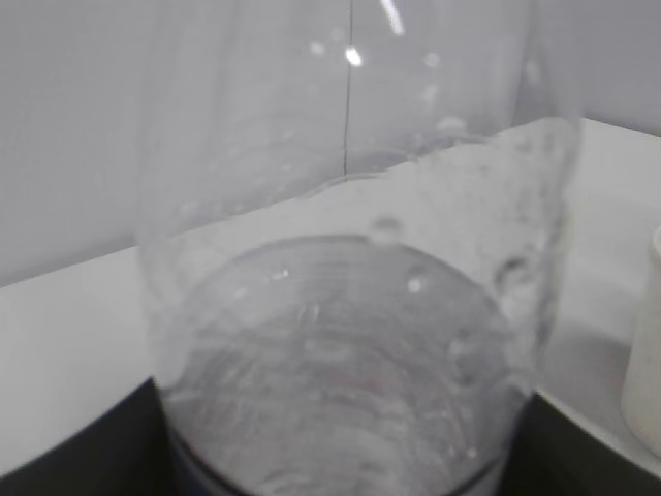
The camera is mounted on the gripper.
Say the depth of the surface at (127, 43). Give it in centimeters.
The estimated depth of the surface at (127, 43) from the camera is 28.8 cm.

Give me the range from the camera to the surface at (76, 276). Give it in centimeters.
The distance from the camera to the surface at (76, 276) comes out to 26.2 cm.

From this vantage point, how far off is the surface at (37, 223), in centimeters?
In this image, the depth of the surface at (37, 223) is roughly 28.3 cm.

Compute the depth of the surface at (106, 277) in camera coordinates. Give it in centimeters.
Along the camera's viewing axis, the surface at (106, 277) is 26.3 cm out.

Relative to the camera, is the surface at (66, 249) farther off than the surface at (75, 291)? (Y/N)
Y

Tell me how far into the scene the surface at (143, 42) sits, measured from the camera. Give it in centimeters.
Relative to the camera, the surface at (143, 42) sits at a depth of 29.4 cm.

